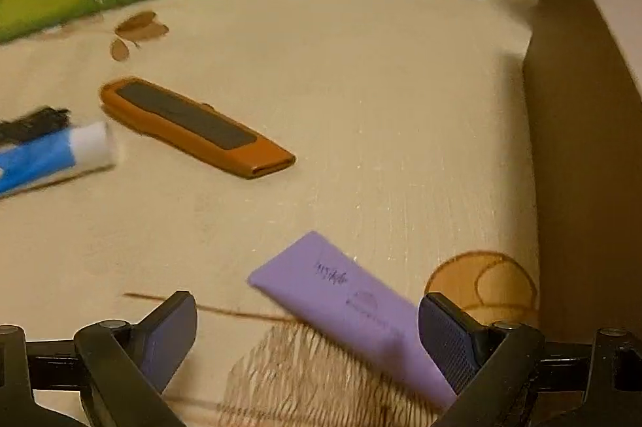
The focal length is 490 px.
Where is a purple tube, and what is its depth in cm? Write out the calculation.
Position in the image: (310, 279)
Edges: (345, 347), (386, 286)
Apparent size = √((386 − 345)² + (347 − 286)²) = 73 px
Actual size ≈ 3.2 cm
Distance from the camera = focal length × actual size / apparent size = 490 × 3.2 / 73 = 21.5 cm
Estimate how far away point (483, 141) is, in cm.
30.6
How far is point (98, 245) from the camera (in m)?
0.24
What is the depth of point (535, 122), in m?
0.30
